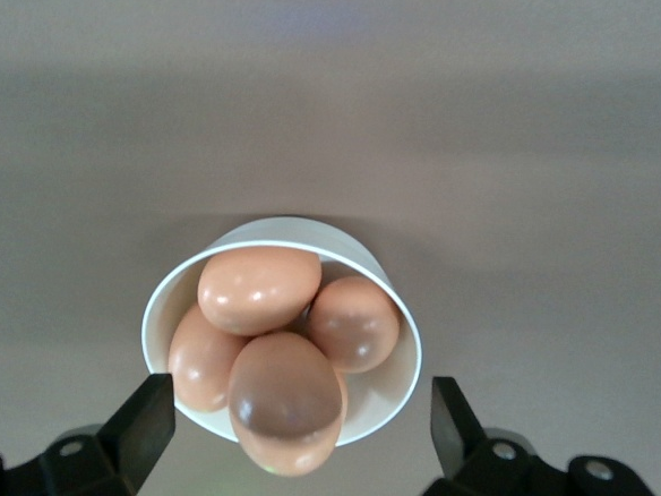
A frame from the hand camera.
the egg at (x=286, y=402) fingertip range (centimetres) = 1
